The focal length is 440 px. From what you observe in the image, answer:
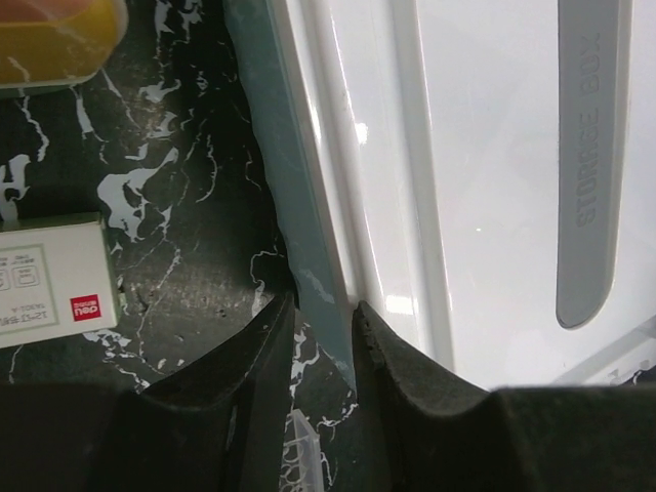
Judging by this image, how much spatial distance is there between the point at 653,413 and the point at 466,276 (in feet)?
0.397

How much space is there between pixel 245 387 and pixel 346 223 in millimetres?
66

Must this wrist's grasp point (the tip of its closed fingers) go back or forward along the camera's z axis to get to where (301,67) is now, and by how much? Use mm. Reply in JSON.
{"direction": "back", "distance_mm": 35}

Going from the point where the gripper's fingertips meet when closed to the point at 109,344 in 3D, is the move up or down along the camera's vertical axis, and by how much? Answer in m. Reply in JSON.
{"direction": "down", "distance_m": 0.040}

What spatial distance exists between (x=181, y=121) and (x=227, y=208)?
2.23 inches

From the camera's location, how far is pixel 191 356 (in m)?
0.287

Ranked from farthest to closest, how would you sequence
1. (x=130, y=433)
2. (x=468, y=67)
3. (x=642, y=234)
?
(x=642, y=234), (x=468, y=67), (x=130, y=433)

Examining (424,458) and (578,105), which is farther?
(578,105)

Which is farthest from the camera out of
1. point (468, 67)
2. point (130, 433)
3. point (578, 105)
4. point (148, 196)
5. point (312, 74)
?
point (148, 196)

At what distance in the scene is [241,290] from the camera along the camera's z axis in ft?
0.956

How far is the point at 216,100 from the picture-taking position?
0.257 metres

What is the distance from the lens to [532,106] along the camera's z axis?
0.491ft

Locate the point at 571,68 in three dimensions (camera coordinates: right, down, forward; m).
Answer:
(0.085, -0.062, 0.154)

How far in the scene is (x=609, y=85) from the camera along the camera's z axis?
0.162m

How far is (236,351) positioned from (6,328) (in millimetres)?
174

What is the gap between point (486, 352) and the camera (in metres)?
0.165

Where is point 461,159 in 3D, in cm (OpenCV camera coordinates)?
(4.2, -2.7, 14.0)

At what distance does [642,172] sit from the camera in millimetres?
179

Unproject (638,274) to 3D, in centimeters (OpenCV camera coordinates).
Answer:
(13.7, 1.2, 19.4)

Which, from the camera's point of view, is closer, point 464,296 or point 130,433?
point 130,433

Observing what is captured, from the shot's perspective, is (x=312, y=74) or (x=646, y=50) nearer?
(x=312, y=74)

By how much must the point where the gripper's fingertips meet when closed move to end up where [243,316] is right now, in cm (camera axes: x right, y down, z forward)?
(-5.4, 2.8, 14.7)

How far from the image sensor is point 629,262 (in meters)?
0.189

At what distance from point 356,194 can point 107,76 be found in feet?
0.586

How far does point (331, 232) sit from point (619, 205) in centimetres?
12.8

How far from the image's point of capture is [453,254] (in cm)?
14.6

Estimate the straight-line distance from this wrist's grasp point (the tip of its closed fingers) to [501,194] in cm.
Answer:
7.2
